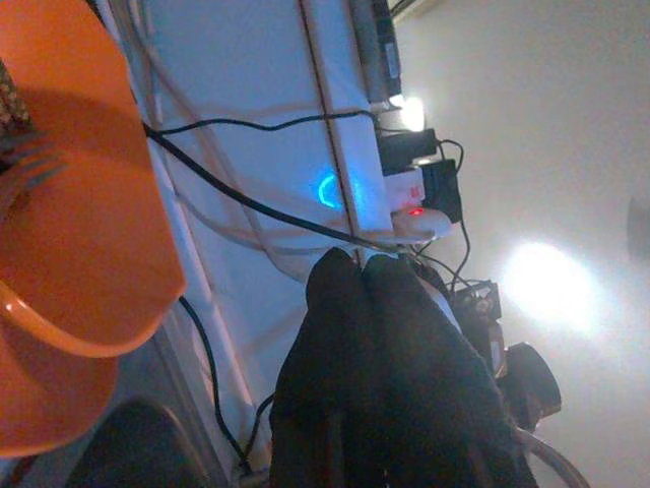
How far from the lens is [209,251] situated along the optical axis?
431mm

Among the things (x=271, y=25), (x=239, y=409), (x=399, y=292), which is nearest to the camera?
(x=399, y=292)

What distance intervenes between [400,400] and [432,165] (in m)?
0.458

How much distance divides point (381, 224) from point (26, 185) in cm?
30.0

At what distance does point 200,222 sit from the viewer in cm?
41.7

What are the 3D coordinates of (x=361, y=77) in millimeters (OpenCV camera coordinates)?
(29, -153, 377)

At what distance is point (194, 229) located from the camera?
41.8 centimetres

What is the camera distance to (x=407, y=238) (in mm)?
429

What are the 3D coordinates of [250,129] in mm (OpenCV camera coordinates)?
(-73, -108, 385)

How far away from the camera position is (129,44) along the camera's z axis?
1.099 ft

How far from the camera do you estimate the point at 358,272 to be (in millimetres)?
88

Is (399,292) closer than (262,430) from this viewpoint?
Yes

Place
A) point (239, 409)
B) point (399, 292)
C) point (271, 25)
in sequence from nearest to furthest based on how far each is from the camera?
point (399, 292) < point (271, 25) < point (239, 409)

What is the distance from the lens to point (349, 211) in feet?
1.376

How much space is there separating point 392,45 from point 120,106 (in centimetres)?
22.4

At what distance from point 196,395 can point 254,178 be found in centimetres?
21.8

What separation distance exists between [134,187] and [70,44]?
8.1 centimetres

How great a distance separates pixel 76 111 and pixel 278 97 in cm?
18.8

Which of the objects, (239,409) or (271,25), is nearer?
(271,25)

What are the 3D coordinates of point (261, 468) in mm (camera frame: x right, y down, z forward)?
(-78, 255, 477)

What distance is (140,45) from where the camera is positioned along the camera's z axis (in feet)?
1.113

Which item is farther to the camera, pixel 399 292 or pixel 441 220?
pixel 441 220

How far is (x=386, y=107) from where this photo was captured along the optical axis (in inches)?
14.98
